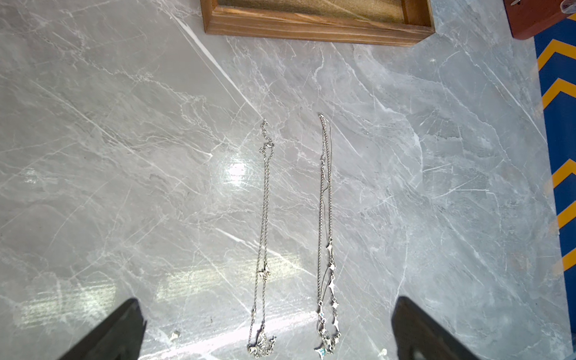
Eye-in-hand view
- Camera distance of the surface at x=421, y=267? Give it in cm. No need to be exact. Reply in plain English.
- The scene depth at the surface at x=421, y=267 is 37 cm.
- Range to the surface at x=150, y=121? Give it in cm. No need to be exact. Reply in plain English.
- The surface at x=150, y=121 sits 22 cm from the camera.
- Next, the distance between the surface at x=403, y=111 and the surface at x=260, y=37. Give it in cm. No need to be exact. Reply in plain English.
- Straight-line distance, the surface at x=403, y=111 to the surface at x=260, y=37: 22 cm.
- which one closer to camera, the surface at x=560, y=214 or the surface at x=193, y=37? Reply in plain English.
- For the surface at x=560, y=214 versus the surface at x=193, y=37, closer to the camera is the surface at x=193, y=37.
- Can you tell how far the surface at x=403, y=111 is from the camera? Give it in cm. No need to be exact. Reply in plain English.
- The distance from the camera to the surface at x=403, y=111 is 37 cm.
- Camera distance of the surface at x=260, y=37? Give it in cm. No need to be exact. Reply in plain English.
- The picture puts the surface at x=260, y=37 at a depth of 27 cm.
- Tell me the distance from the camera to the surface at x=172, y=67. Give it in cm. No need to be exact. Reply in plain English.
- The range from the camera to the surface at x=172, y=67 is 23 cm.
